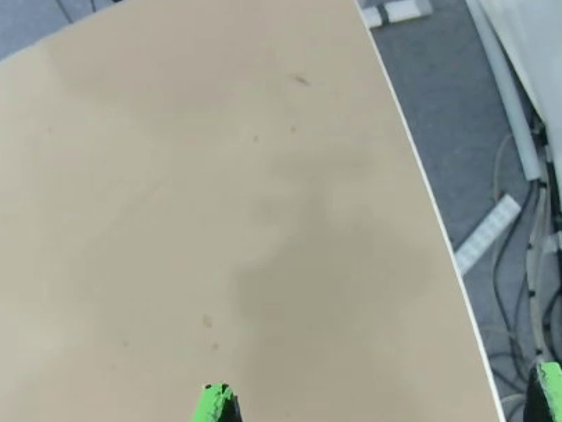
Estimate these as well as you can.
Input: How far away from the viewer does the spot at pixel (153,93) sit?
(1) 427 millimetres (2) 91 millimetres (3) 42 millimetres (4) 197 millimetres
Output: 1
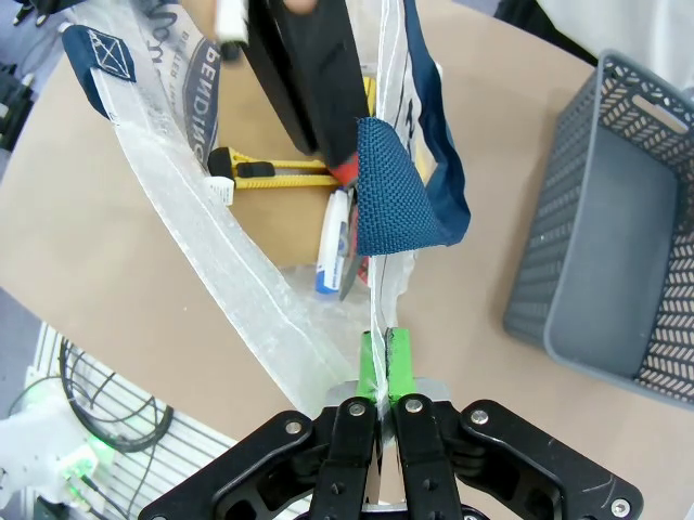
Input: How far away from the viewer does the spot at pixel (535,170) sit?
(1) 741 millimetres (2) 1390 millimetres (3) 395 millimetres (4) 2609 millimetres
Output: 3
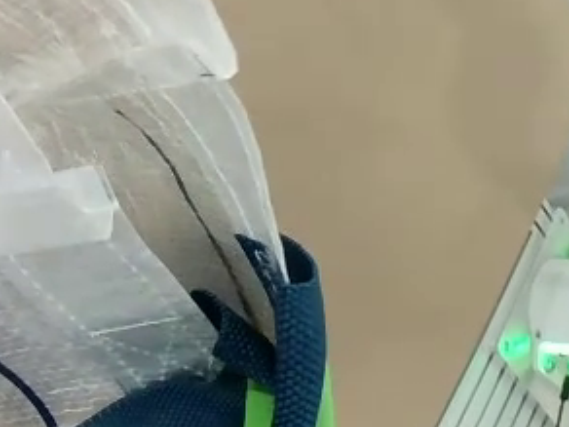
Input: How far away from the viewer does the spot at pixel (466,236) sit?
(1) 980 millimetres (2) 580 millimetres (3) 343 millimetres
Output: 2
